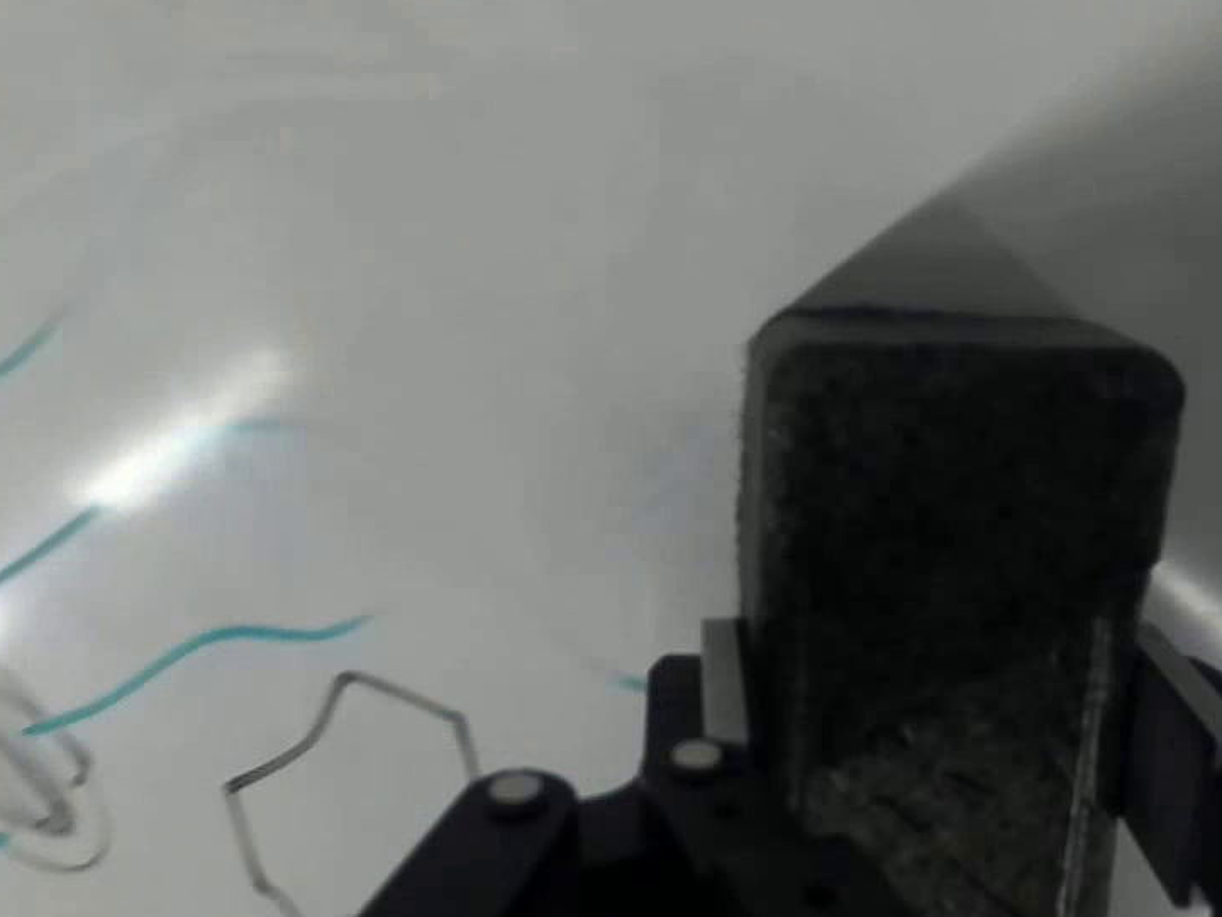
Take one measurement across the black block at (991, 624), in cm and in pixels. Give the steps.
Physical size ≈ 4.8 cm
Endpoints: (744, 589), (1130, 644)
Apparent size = √((1130 − 744)² + (644 − 589)²) = 390 px
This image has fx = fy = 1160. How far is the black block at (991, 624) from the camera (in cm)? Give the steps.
Distance = focal length × physical size / apparent size = 1160 × 4.8 / 390 = 14.3 cm
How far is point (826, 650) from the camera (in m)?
0.141
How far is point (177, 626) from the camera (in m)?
0.165
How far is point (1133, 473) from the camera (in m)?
0.137
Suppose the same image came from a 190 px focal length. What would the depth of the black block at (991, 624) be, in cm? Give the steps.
Distance = focal length × physical size / apparent size = 190 × 4.8 / 390 = 2.3 cm
